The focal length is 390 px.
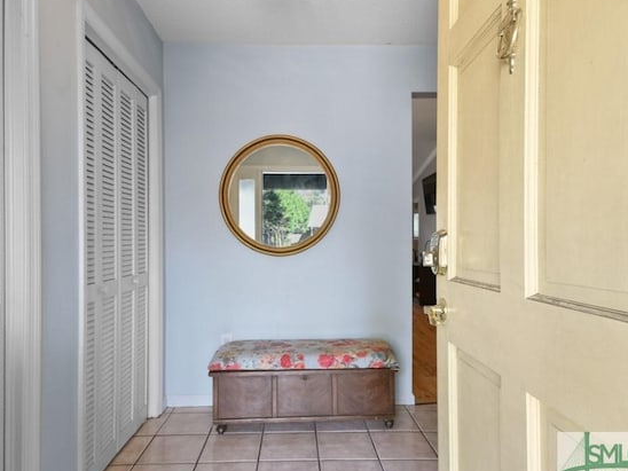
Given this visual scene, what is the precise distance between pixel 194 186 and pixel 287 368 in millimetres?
1325

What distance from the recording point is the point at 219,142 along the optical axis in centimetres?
262

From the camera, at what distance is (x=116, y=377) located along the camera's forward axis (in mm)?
1986

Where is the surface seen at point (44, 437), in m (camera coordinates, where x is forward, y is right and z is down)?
(1.33, -0.93, 0.70)

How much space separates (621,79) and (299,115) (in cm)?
230

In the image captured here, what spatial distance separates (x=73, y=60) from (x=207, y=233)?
1298mm

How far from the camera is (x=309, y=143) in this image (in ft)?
8.66

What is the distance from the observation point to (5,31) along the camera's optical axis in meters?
1.22

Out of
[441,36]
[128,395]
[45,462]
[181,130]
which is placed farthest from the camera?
[181,130]

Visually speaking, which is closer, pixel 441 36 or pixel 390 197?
pixel 441 36

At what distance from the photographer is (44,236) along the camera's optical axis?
1.35 meters

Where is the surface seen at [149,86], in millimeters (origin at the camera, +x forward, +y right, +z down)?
(2361, -1001, -905)

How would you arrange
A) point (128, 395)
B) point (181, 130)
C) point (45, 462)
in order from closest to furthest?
point (45, 462) → point (128, 395) → point (181, 130)

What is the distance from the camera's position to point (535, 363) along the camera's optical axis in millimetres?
615

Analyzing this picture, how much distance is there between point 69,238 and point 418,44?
2.39 m

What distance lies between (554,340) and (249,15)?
2.35 meters

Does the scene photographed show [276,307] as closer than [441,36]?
No

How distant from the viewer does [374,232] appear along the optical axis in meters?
2.67

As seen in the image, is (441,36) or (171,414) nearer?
(441,36)

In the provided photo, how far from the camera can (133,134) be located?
2.21 meters

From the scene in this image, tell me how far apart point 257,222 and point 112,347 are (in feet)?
3.72

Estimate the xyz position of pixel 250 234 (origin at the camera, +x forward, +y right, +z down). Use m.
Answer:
(2.63, -0.43, -0.01)

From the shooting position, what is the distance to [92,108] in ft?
5.71
